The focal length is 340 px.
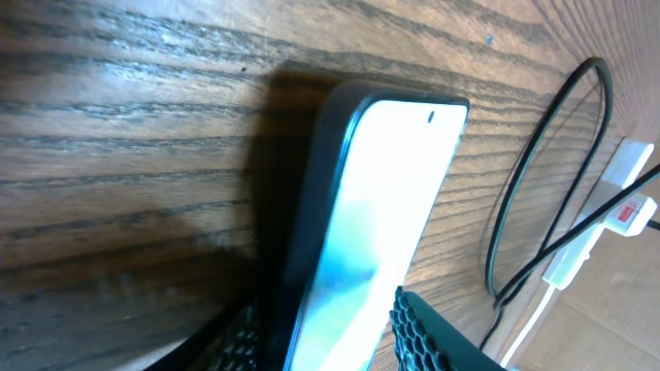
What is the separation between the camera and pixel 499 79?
135mm

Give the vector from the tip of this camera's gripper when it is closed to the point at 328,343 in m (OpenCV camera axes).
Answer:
(0.000, 0.013, 0.003)

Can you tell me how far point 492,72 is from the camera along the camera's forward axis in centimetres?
12.9

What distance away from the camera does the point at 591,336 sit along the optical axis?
732mm

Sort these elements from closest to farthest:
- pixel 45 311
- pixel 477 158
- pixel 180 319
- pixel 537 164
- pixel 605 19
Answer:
1. pixel 45 311
2. pixel 180 319
3. pixel 477 158
4. pixel 605 19
5. pixel 537 164

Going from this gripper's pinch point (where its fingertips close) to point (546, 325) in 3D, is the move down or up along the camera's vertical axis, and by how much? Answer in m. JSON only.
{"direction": "down", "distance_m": 0.297}

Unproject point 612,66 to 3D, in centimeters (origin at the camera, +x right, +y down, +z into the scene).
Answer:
(19.5, -8.3, 23.0)

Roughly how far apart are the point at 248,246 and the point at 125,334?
3.3cm

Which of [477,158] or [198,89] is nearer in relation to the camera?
[198,89]

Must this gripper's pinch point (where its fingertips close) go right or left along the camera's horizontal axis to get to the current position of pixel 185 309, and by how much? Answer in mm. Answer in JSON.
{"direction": "left", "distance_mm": 35}

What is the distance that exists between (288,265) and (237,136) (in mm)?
32

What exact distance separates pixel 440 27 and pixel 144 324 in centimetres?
11.2

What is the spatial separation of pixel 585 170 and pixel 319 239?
0.339 metres

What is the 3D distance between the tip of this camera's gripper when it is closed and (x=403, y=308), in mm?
22

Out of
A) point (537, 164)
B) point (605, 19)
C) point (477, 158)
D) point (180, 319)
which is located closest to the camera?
point (180, 319)

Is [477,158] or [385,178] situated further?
[477,158]

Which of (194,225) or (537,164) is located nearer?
(194,225)

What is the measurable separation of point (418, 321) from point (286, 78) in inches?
2.40

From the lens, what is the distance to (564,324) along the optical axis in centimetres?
76.5

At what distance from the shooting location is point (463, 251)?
19.7 cm

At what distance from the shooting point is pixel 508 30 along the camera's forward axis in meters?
0.123

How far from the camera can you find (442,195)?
0.146 m

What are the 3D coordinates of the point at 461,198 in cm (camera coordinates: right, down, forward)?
(6.3, 0.6, 16.1)

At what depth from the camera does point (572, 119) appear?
0.738 feet

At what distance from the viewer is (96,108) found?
0.176 feet

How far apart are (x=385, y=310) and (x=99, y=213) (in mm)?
98

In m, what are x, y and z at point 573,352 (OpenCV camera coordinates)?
(0.554, 0.380, 0.754)
